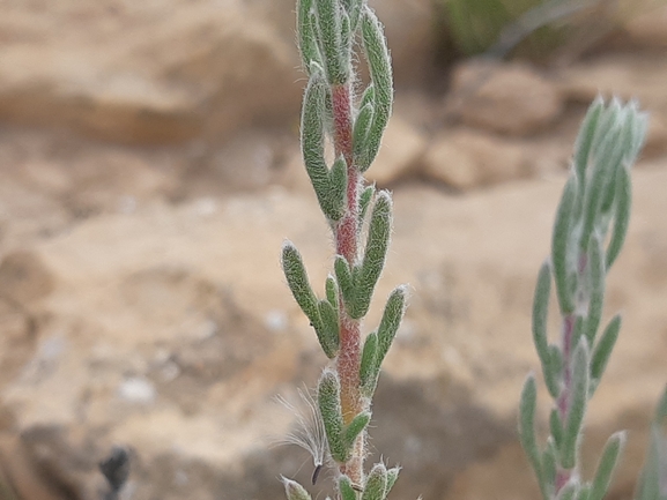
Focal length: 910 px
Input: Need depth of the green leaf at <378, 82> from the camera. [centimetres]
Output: Approximately 7.6 centimetres
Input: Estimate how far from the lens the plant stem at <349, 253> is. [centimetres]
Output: Approximately 7.8 centimetres
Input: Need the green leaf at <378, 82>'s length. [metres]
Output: Approximately 0.014 metres
